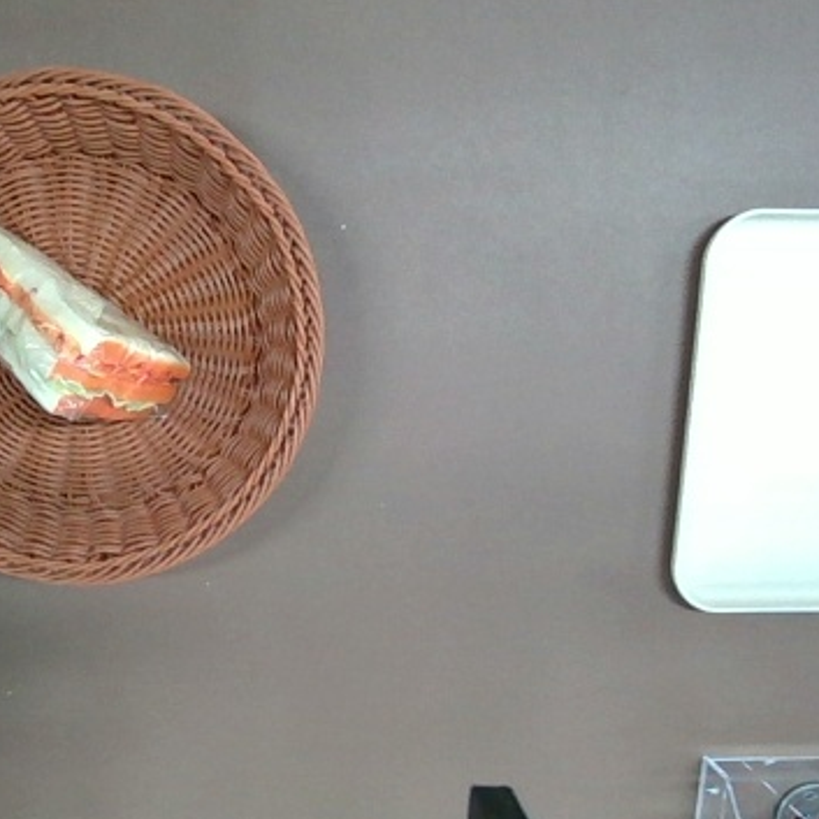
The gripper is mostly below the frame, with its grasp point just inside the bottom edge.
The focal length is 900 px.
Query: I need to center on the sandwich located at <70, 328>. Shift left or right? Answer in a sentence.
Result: To center on the sandwich located at <70, 328>, the arm must translate left.
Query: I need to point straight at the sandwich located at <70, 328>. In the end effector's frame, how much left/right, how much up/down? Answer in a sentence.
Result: To line the gripper up with the sandwich located at <70, 328> in its own frame, it should move 0.091 m to the left and 0.096 m up.
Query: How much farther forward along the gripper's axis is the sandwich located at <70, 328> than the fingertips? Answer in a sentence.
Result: Only counting the approach direction, the sandwich located at <70, 328> is forward of the fingertip plane by 0.312 m.
